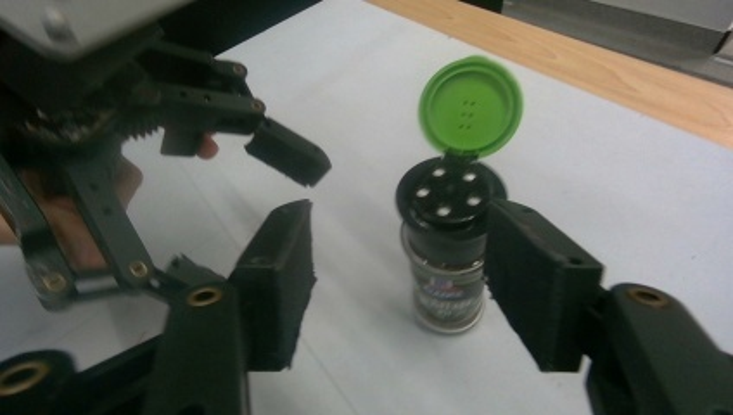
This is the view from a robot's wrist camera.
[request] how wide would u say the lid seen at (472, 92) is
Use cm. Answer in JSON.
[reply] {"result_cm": 4}
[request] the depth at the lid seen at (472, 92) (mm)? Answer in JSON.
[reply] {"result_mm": 153}
